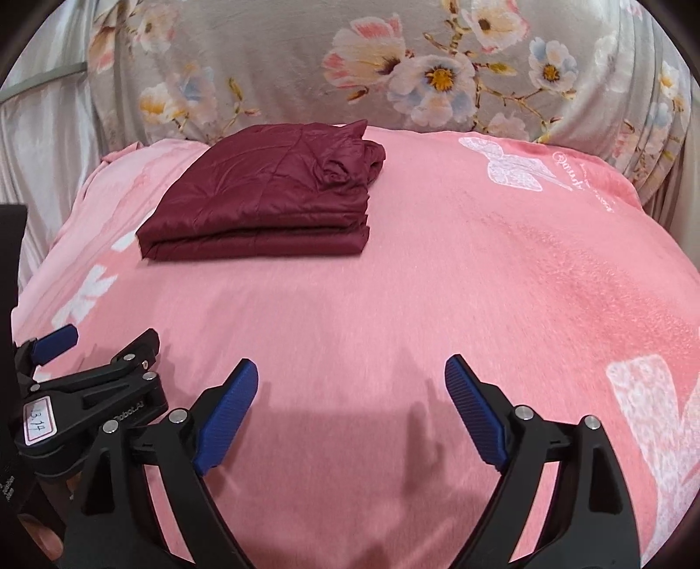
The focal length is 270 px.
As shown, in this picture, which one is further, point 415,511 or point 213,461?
point 415,511

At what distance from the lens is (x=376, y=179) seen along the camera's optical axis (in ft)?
1.154

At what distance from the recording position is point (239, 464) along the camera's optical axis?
0.103 metres

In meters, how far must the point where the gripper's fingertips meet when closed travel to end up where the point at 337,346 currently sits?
0.029

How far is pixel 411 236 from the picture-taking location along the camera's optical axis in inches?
9.58

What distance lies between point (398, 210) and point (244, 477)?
0.276 meters

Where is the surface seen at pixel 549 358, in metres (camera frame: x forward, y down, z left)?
(0.135, 0.049, -0.130)

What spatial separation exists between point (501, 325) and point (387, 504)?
131 millimetres

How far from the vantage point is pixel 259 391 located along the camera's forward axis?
13.6cm

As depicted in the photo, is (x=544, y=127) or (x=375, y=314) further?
(x=544, y=127)

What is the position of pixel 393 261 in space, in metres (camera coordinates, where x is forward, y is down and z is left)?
(0.215, -0.018, -0.036)

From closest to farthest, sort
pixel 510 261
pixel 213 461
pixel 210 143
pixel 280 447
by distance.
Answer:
pixel 213 461 → pixel 280 447 → pixel 510 261 → pixel 210 143

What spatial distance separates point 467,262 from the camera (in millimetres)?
210

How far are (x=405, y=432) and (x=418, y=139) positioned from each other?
21.60 inches

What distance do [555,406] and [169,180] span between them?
2.110ft

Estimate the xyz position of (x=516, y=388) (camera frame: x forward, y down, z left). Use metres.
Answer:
(0.125, 0.060, -0.097)

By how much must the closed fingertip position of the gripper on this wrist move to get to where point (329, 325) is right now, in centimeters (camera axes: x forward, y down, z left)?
(4.0, -1.0, 1.4)

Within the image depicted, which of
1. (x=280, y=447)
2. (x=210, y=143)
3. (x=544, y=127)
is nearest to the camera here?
(x=280, y=447)

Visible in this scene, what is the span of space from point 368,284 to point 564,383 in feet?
0.510

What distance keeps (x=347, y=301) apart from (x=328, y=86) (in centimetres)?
53.0

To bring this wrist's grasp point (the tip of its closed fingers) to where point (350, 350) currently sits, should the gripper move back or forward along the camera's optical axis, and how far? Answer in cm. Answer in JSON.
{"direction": "forward", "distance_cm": 2.5}

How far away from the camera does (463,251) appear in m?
0.222

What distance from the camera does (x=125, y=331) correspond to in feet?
0.556

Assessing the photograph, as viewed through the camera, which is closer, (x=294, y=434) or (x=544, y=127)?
(x=294, y=434)

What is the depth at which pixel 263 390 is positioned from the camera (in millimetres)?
137

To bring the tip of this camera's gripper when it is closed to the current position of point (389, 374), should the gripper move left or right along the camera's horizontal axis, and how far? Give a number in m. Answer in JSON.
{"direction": "right", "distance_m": 0.021}

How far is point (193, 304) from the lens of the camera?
0.190 m
